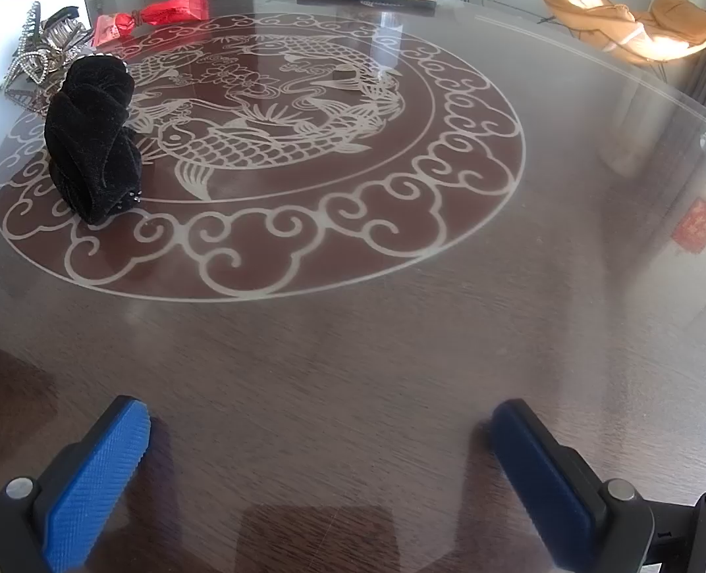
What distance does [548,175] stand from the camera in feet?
0.632

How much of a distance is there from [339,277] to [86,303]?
3.78 inches

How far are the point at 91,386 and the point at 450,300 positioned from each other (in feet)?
0.416

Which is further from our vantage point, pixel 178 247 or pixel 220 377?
pixel 178 247

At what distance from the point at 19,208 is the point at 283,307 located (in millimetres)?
158

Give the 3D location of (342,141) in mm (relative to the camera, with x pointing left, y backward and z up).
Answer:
(4, -193, 72)

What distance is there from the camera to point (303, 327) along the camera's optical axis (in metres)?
0.131

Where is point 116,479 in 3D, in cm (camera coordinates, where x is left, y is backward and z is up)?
(5.8, -8.0, -4.9)

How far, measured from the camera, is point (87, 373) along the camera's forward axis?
113 millimetres

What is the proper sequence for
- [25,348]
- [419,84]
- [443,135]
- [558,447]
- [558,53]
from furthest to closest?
[558,53], [419,84], [443,135], [25,348], [558,447]

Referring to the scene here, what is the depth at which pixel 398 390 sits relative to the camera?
0.394ft

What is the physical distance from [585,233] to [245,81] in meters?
0.216

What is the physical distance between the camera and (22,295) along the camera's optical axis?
12.7 cm

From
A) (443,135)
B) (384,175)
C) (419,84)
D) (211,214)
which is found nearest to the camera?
(211,214)

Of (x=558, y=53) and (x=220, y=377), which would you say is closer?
(x=220, y=377)

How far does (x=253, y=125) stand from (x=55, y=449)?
177mm

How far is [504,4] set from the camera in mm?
1966

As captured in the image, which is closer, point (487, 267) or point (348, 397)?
point (348, 397)

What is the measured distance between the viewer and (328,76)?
0.237m

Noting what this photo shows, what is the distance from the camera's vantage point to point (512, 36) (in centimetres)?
34.1

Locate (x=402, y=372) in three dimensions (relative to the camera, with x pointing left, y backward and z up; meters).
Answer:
(-0.016, -0.124, -0.027)

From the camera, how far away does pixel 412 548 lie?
9.3 centimetres

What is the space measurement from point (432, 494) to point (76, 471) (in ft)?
0.299
